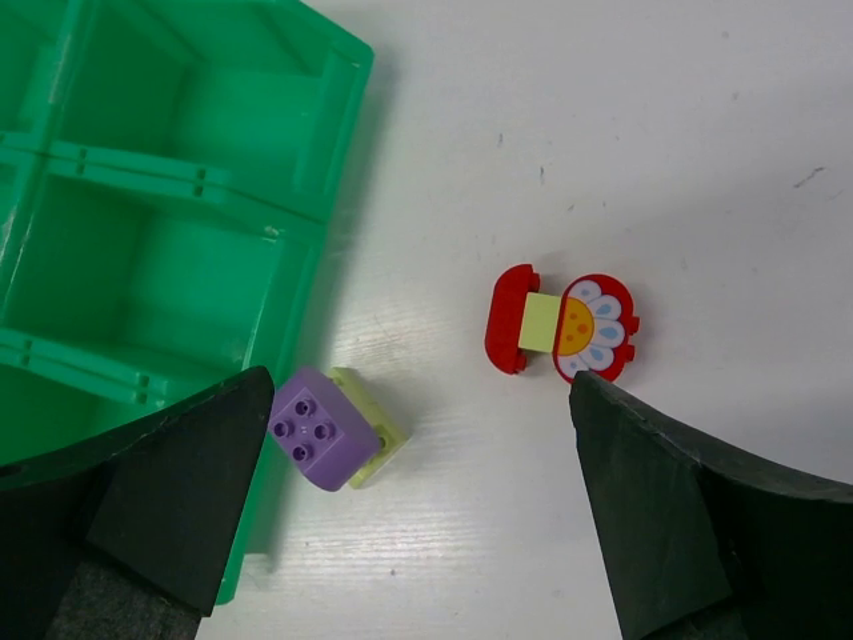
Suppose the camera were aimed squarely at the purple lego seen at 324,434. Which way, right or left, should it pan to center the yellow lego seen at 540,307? right
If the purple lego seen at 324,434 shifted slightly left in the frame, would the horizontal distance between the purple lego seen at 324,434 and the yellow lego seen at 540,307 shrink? no
